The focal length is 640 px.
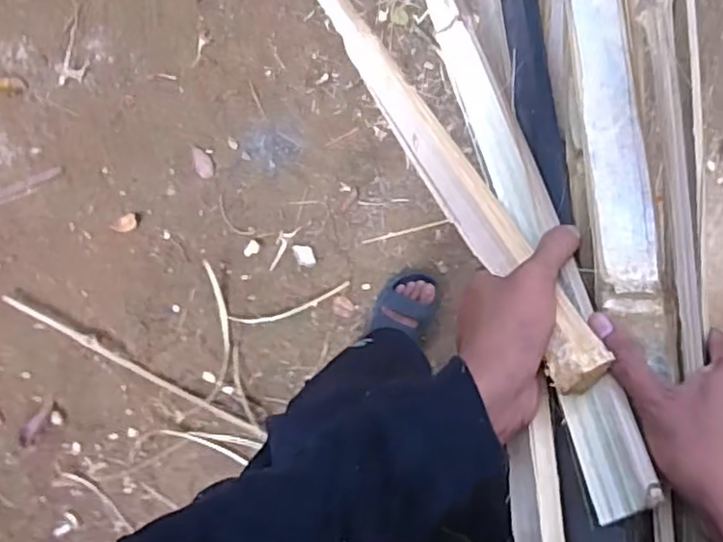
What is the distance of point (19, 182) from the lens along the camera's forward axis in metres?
1.450

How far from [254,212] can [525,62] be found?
3.213 feet

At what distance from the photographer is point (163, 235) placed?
1.409 m

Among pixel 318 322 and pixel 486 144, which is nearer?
pixel 486 144

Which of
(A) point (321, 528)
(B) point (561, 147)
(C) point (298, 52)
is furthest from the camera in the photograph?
(C) point (298, 52)

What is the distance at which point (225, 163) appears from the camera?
55.12 inches

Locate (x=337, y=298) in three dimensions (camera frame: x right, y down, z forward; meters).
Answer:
(-0.042, 0.052, 1.386)

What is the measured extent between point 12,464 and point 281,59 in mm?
969

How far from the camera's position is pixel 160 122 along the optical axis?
140.9 centimetres

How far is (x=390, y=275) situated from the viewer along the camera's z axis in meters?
1.380

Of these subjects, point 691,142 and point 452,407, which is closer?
point 452,407

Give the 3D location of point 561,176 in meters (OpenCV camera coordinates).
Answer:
(0.144, -0.068, 0.438)

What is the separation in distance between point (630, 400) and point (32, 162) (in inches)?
55.33

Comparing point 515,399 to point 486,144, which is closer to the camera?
point 515,399

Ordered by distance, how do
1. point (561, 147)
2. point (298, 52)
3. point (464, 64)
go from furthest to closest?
point (298, 52) → point (464, 64) → point (561, 147)

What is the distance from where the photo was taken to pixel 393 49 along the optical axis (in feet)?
4.469

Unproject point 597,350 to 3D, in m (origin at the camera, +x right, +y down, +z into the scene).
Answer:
(0.133, 0.044, 0.353)

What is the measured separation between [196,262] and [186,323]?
126mm

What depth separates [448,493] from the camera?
356mm

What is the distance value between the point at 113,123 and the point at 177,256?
0.323 m

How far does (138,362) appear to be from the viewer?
1.414m

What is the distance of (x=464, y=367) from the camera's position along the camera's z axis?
36.3 cm

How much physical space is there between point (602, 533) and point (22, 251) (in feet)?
4.534
